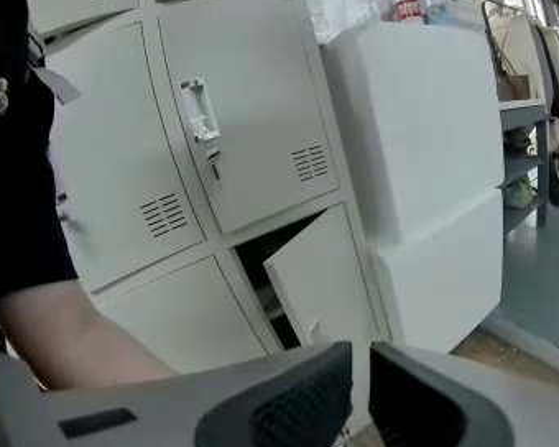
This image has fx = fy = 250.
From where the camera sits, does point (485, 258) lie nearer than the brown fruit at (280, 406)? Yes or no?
I can't see the brown fruit here.
Locate any locker doors and estimate the distance from the camera (inches).
(237, 104), 17.1 inches
